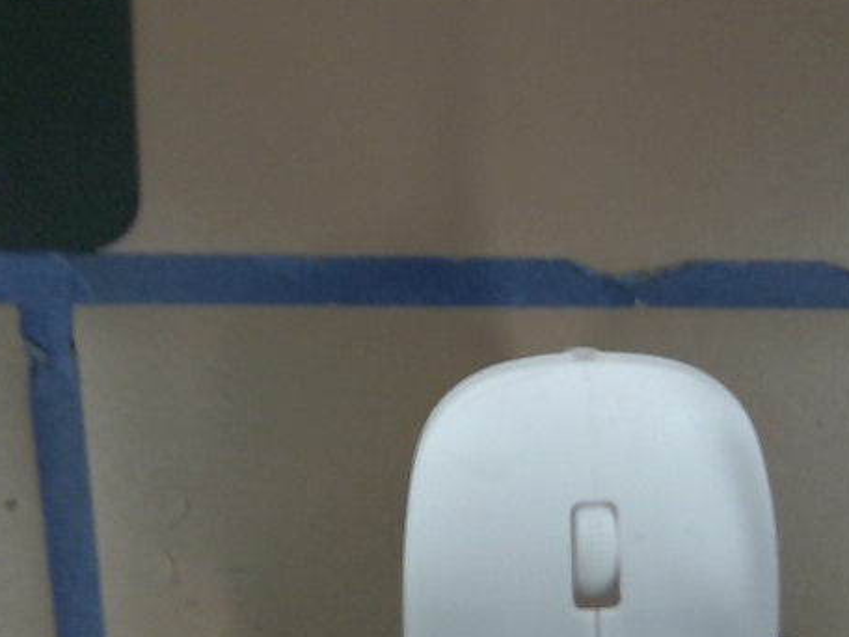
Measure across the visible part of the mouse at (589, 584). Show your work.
True size ≈ 6.1 cm
Edges: (404, 584), (777, 584)
Size in pixels = 777 − 404 = 373 px
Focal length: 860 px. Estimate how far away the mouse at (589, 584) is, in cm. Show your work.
Distance = focal length × true size / size in pixels = 860 × 6.1 / 373 = 14.1 cm
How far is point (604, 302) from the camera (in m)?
0.182
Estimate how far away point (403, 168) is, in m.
0.170
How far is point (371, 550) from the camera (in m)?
0.186
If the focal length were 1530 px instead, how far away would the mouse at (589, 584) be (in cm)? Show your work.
Distance = focal length × true size / size in pixels = 1530 × 6.1 / 373 = 25.0 cm
